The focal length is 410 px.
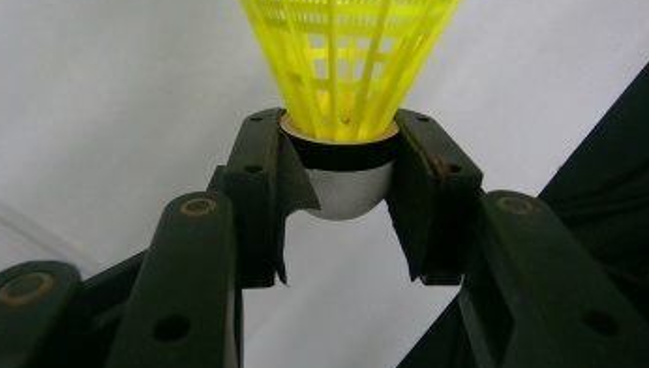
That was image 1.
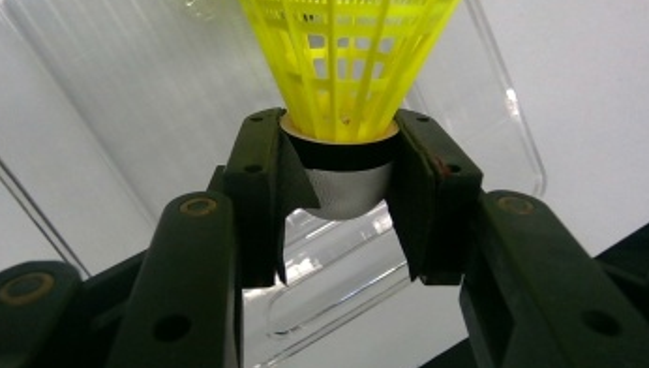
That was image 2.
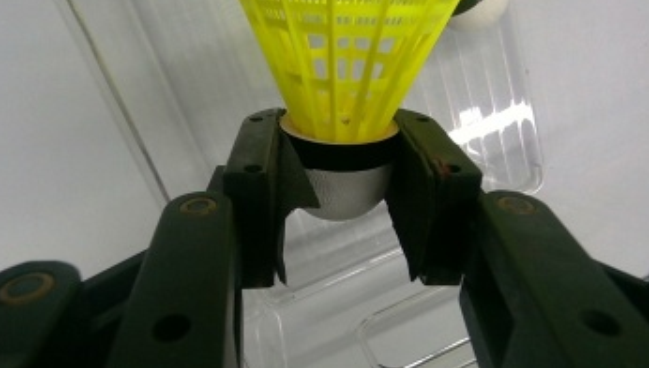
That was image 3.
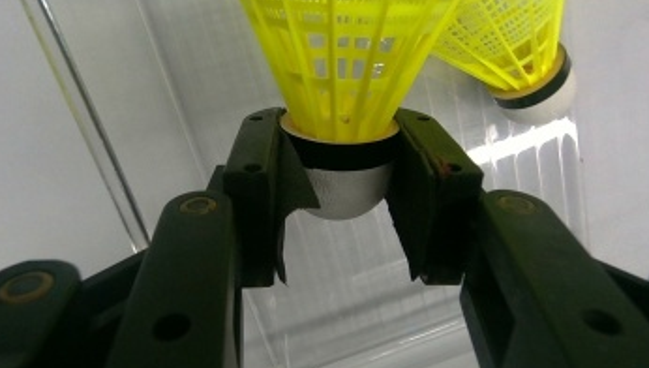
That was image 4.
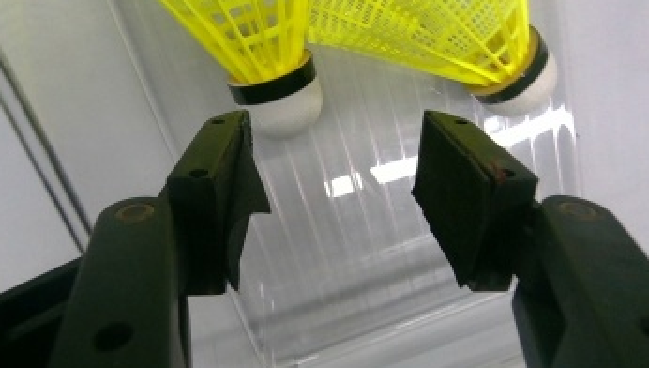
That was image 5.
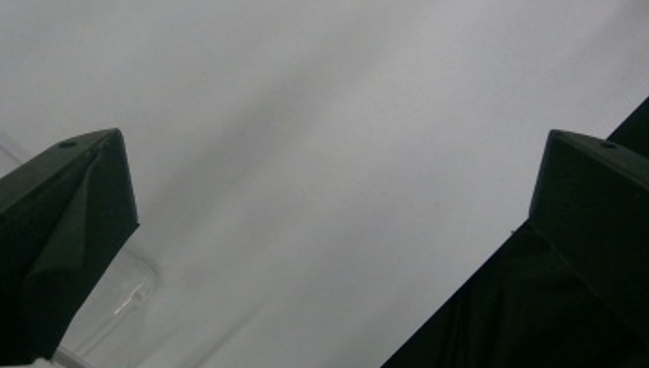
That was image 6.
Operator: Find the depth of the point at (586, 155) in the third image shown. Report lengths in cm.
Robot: 21.4 cm
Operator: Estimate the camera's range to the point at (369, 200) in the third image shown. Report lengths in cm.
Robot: 10.4 cm
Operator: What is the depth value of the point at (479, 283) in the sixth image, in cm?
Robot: 31.0 cm
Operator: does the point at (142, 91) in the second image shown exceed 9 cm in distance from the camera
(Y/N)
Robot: Y
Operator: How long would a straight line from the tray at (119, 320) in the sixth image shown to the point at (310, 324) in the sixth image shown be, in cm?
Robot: 8.5 cm
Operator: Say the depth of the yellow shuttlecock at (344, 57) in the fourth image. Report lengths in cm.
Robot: 7.9 cm
